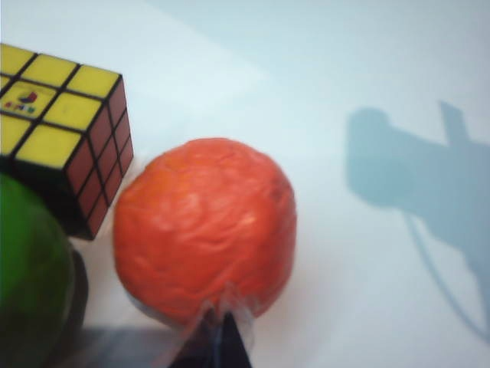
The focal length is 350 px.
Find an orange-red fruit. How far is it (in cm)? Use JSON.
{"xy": [204, 222], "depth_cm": 11.1}
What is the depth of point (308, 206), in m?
0.204
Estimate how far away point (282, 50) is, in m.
0.290
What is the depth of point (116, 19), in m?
0.270
